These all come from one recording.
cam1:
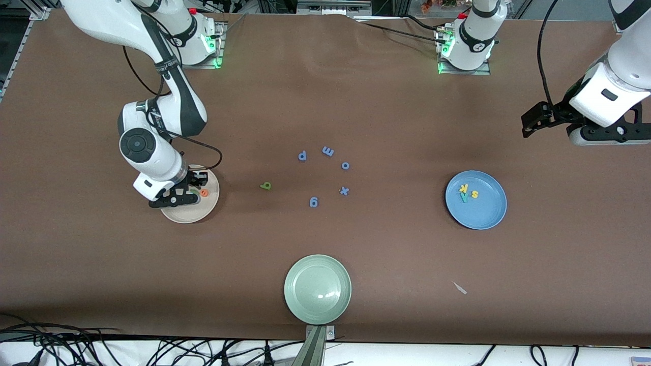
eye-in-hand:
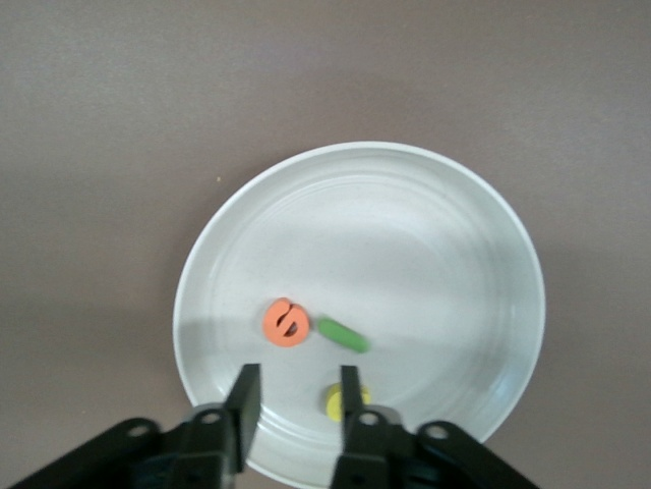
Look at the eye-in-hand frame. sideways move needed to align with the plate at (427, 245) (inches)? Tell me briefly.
The TCP must translate sideways to align with the plate at (427, 245), by 2.6 inches right.
